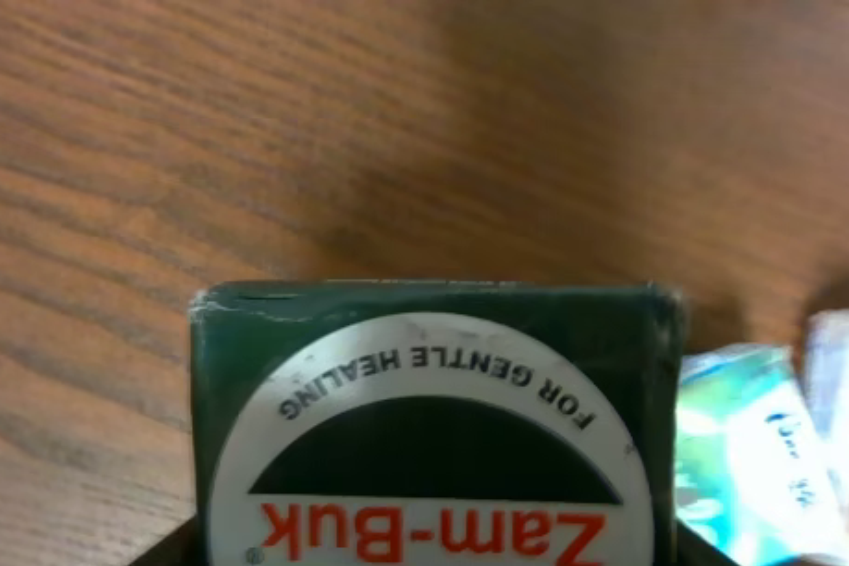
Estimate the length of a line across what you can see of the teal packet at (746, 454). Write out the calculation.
Actual span ~ 5.5 cm
Edge pixels: (723, 348), (770, 565)
Apparent span = sqrt((770 - 723)**2 + (565 - 348)**2) = 222 px
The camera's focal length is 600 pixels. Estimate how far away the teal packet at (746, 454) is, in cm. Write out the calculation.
Depth = focal length * actual span / apparent span = 600 * 5.5 / 222 = 14.9 cm
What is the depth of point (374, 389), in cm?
7.4
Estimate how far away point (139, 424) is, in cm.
15.6
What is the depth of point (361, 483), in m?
0.075
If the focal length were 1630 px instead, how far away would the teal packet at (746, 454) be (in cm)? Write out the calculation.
Depth = focal length * actual span / apparent span = 1630 * 5.5 / 222 = 40.4 cm
